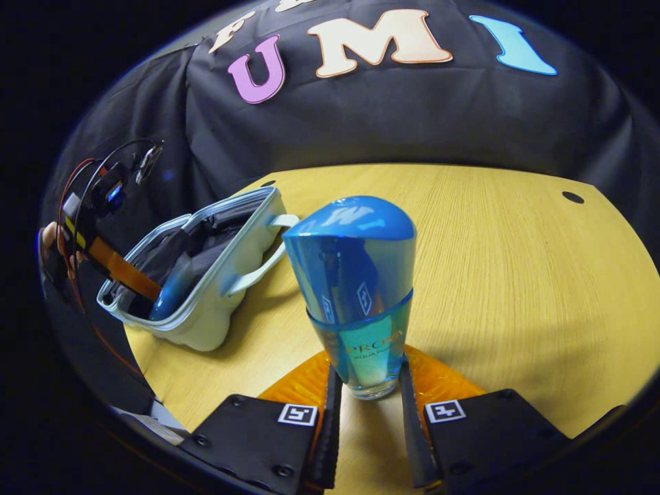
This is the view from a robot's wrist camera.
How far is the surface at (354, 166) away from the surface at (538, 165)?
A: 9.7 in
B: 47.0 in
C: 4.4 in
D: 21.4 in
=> D: 21.4 in
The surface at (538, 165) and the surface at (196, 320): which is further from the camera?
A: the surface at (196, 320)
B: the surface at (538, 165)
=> B: the surface at (538, 165)
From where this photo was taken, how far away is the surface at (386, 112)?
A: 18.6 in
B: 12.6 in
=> A: 18.6 in
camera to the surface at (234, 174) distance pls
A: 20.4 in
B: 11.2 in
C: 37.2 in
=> C: 37.2 in
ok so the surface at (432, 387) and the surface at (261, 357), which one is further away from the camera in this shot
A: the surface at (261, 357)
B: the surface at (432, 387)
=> A: the surface at (261, 357)
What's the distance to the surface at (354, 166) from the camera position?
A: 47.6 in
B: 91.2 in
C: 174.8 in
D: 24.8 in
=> D: 24.8 in
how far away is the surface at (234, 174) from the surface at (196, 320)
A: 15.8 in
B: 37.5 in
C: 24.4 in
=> B: 37.5 in
